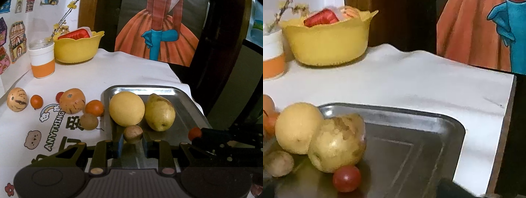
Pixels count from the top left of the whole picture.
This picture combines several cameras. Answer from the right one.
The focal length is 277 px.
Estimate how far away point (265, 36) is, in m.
0.484
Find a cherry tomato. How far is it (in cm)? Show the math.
Pixel: (346, 178)
Edge pixels: (333, 182), (361, 176)
Size in the image = √((361 - 333)² + (182 - 176)²) = 29 px
Actual size ≈ 2.5 cm
Depth = focal length × actual size / size in the image = 277 × 2.5 / 29 = 23.9 cm
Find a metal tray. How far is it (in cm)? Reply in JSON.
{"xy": [442, 141], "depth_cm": 29.0}
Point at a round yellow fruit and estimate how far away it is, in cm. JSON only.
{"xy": [298, 132], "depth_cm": 27.0}
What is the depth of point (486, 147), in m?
0.275
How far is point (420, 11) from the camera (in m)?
0.786
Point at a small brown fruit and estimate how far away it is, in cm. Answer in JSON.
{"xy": [279, 163], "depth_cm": 25.5}
